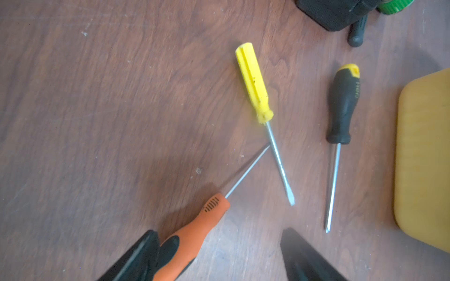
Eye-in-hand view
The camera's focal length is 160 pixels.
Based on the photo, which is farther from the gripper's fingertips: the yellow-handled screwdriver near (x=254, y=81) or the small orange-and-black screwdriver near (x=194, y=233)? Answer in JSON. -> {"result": "yellow-handled screwdriver"}
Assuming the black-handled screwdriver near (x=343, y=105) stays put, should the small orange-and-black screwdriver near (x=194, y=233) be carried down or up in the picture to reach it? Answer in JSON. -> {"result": "up"}
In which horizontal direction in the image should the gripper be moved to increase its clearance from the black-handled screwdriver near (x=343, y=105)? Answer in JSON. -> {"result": "left"}
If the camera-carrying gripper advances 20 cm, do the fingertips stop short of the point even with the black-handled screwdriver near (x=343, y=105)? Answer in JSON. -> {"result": false}
